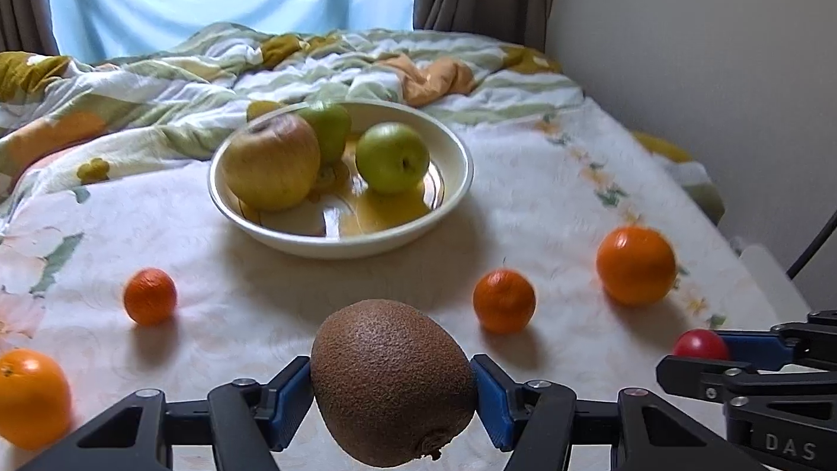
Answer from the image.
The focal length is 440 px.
**Question:** how wide the brown kiwi is in m? Answer in JSON.
**Answer:** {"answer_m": 0.046}

**Question:** At what distance from the camera does the brown kiwi appear in m? Answer in JSON.
**Answer:** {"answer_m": 0.116}

**Question:** Give an estimate of the distance between the cream round ceramic bowl at <452, 167> and the brown kiwi at <393, 382>. Use m. Answer in JSON.
**Answer:** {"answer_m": 0.249}

**Question:** What's the depth of the cream round ceramic bowl in this frame in m? Answer in JSON.
**Answer:** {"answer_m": 0.336}

